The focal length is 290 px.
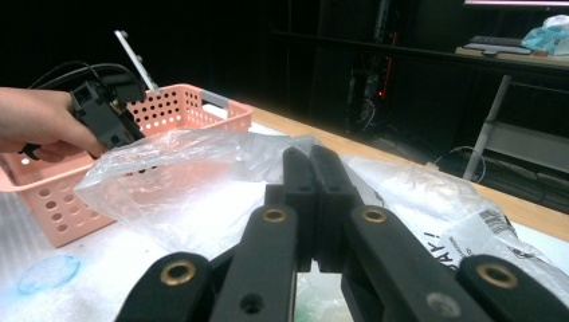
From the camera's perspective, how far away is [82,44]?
97.3cm

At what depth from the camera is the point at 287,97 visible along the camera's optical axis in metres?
1.635

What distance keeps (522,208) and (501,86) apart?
4.017ft

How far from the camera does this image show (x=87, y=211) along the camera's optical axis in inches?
12.10

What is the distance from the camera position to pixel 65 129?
0.991 feet

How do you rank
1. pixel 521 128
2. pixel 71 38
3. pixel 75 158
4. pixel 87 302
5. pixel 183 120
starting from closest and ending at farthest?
pixel 87 302
pixel 75 158
pixel 183 120
pixel 71 38
pixel 521 128

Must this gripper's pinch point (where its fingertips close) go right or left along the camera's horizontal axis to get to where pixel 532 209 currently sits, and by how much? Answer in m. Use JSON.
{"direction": "right", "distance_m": 0.325}

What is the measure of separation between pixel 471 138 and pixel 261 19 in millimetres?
1257

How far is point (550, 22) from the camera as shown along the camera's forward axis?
98.2 centimetres

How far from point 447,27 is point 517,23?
333mm

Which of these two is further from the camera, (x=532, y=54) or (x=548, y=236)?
(x=532, y=54)

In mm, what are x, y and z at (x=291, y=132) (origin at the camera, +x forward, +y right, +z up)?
(588, 16, 58)

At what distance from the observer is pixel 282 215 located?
74 millimetres

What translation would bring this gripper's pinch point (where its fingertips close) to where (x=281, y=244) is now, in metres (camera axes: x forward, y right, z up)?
(-0.050, -0.009, -0.011)

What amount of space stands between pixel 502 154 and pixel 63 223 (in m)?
1.778

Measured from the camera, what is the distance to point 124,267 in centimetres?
28.2

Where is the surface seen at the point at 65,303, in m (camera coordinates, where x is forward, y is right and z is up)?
(0.249, -0.188, -0.123)

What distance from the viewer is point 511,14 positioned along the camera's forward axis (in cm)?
145.8

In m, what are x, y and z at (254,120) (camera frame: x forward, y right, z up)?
(0.634, -0.064, 0.089)

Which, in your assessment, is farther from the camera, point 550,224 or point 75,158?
point 75,158

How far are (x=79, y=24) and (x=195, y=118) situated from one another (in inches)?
29.47

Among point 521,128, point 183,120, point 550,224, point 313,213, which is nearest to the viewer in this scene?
point 313,213

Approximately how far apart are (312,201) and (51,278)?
1.018 ft

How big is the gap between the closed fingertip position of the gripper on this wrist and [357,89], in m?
1.941

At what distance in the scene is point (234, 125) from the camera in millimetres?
417

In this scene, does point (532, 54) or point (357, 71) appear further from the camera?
point (357, 71)

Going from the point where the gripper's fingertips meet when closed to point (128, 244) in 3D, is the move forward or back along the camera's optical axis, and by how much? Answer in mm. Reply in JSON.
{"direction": "forward", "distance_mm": 197}
